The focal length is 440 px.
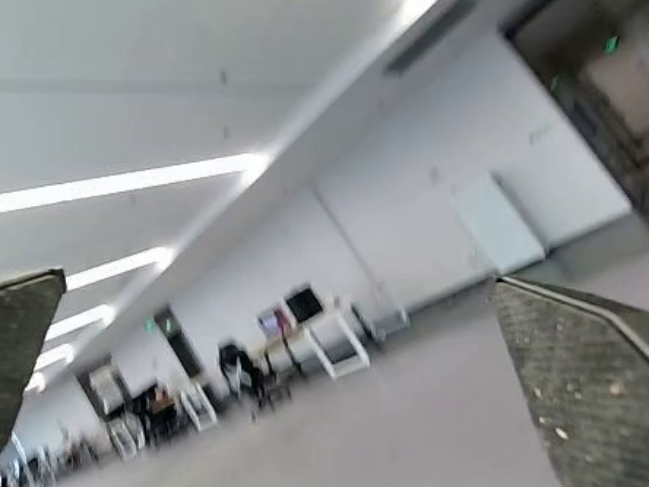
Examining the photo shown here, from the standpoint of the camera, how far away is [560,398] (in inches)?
3.32

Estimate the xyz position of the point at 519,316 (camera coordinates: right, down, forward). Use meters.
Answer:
(0.039, 0.015, 0.094)

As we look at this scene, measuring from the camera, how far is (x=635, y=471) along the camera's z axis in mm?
73

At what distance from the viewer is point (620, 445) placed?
0.075m

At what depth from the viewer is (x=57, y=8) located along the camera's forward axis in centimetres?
175.7

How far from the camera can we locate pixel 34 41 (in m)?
1.820

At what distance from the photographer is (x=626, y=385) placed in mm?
73

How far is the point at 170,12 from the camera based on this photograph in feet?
6.941

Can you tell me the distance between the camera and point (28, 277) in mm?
81

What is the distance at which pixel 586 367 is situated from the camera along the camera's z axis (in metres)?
0.079
